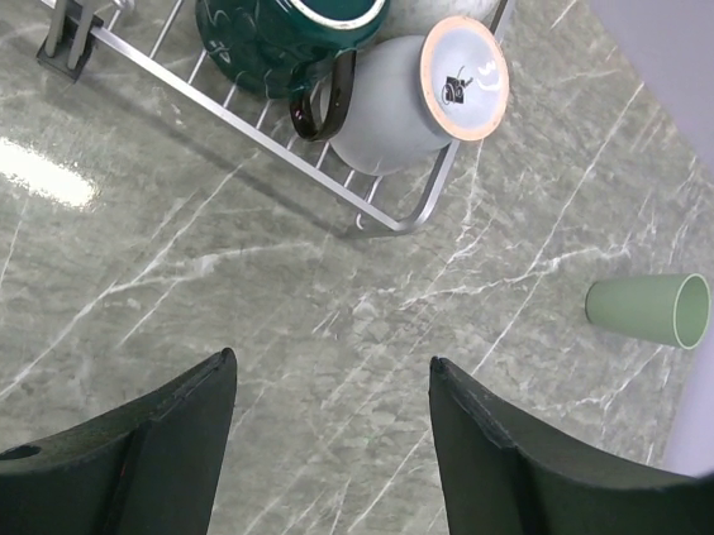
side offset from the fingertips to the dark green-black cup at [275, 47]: 0.035 meters to the left
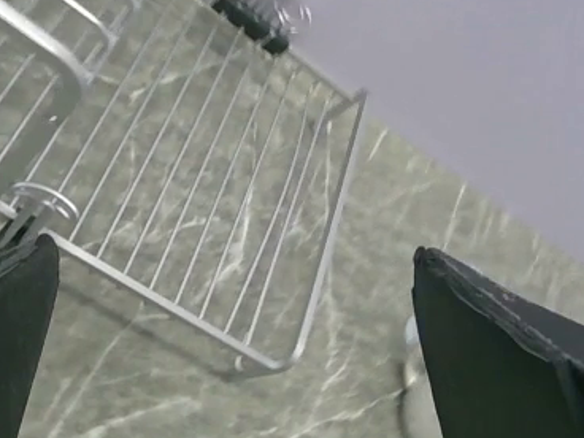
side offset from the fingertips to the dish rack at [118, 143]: 0.121 meters to the left
